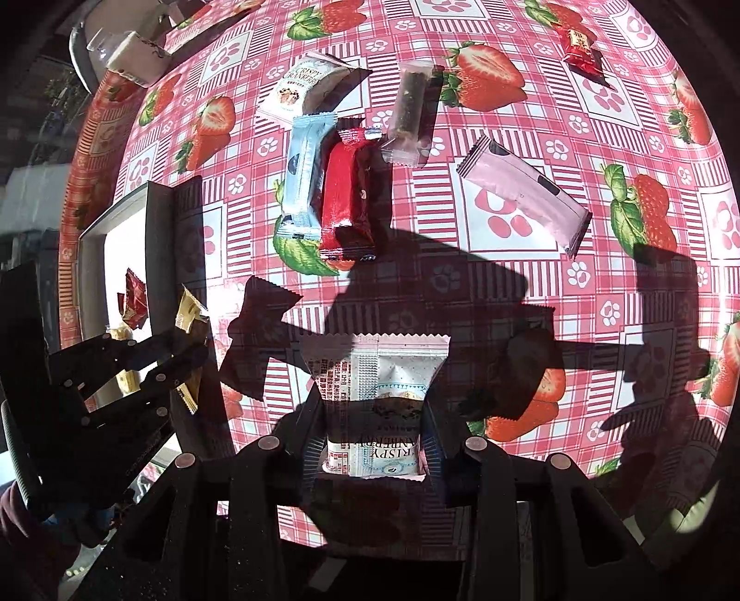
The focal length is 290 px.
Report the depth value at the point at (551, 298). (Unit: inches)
approximately 6.6 inches
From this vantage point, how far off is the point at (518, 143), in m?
approximately 0.159 metres
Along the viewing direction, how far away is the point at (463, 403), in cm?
approximately 18.6 centimetres
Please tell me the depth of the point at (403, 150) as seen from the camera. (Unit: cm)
approximately 16.6 centimetres
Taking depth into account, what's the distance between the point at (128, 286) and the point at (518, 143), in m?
approximately 0.357 metres
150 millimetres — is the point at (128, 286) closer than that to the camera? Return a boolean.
false
